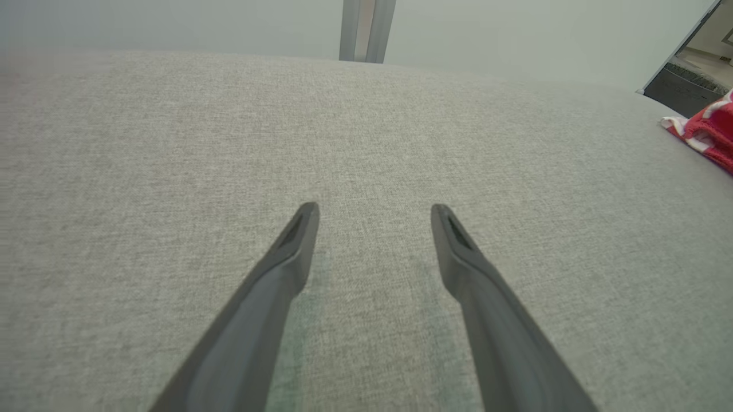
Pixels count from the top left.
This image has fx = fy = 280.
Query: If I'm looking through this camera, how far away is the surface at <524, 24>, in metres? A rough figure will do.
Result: 0.61
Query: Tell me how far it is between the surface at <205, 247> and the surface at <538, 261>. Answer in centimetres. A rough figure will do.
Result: 16
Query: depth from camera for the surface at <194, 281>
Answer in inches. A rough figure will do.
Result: 4
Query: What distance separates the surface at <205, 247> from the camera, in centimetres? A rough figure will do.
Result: 11
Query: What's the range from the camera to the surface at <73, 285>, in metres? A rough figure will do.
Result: 0.10
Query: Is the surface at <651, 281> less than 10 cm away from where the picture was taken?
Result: No.
